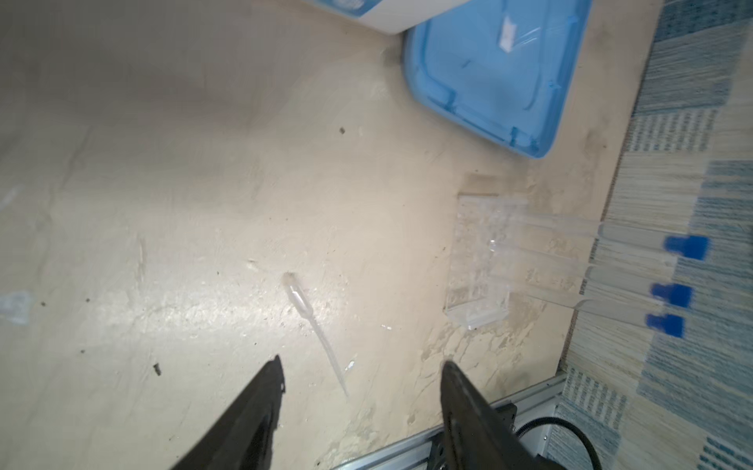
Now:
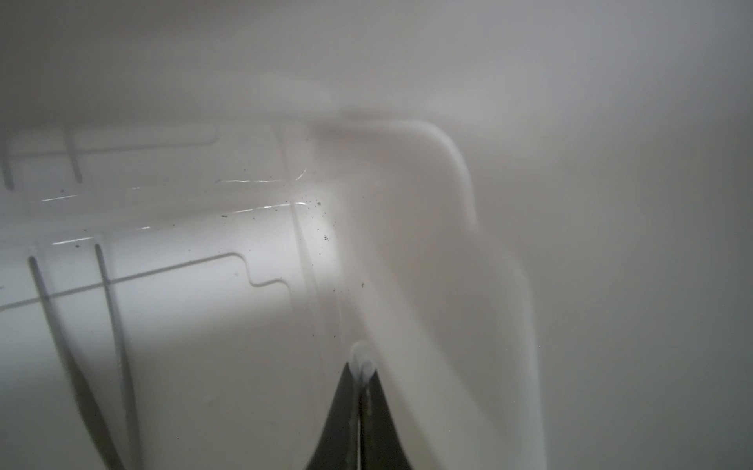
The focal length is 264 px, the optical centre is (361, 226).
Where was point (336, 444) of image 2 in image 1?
on the gripper
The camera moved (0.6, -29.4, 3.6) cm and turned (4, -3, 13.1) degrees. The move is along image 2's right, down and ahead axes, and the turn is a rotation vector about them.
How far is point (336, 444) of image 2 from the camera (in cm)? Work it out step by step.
Match in image 1: it moves with the camera, so can't triangulate
Depth ≈ 6.0 cm
